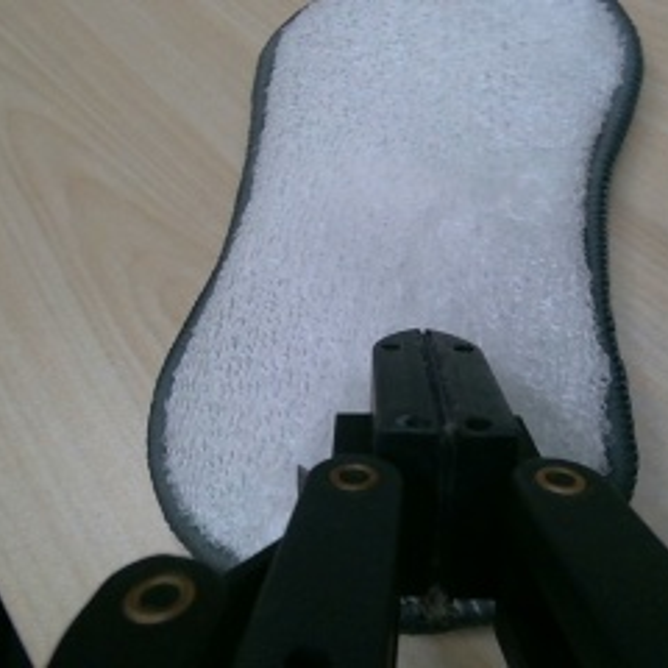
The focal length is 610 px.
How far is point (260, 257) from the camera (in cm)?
15.0
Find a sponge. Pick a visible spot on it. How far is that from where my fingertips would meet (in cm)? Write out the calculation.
Where the fingertips would meet: pixel (408, 369), depth ≈ 11.2 cm
Sponge: pixel (441, 118), depth ≈ 15.6 cm
Forward = object depth - fingertip depth = 15.6 - 11.2 = 4.4 cm
Right of the fingertips ≈ 1.2 cm
Down from the fingertips ≈ -6.2 cm
Straight-line distance = √(forward² + right² + down²) = √(4.4² + 1.2² + (-6.2)²) = 7.7 cm
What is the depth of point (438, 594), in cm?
7.8
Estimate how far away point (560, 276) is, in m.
0.134
